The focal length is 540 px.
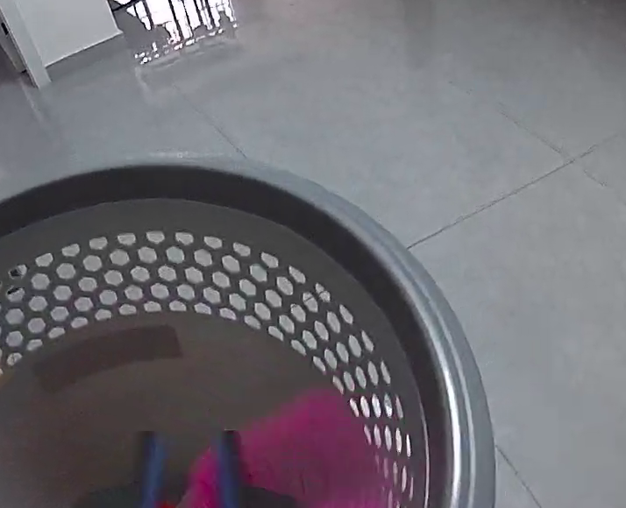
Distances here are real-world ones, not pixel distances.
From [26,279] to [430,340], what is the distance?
0.645ft

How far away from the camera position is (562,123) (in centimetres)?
150.0

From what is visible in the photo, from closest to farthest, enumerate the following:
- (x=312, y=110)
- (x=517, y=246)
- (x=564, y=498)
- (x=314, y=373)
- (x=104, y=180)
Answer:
(x=104, y=180)
(x=314, y=373)
(x=564, y=498)
(x=517, y=246)
(x=312, y=110)

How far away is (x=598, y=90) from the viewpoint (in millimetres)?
1634

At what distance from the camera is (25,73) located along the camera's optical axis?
2219mm

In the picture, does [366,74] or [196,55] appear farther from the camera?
[196,55]

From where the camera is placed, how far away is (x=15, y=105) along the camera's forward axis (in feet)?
6.51

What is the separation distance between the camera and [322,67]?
5.988 ft

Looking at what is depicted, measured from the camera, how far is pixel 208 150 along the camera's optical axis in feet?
4.98

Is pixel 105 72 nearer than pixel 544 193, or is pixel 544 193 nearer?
pixel 544 193

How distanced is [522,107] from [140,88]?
1330 mm

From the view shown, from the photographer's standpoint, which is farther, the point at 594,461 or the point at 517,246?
the point at 517,246

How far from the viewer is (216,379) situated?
0.29m

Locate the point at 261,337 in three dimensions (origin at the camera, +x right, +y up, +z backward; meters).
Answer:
(-0.025, -0.041, -0.264)

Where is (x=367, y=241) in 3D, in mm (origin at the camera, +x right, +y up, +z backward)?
(18, 4, -177)

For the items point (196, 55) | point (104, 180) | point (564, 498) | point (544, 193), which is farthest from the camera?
point (196, 55)

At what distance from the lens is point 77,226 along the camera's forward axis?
0.23m

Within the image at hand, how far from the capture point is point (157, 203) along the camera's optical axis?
0.759 ft

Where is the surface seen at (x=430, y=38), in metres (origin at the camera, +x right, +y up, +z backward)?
(0.484, 0.832, -1.946)

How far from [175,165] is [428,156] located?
4.155 feet

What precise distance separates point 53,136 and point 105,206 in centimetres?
174.2

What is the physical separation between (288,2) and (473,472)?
8.388 feet

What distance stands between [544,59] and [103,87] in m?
1.67
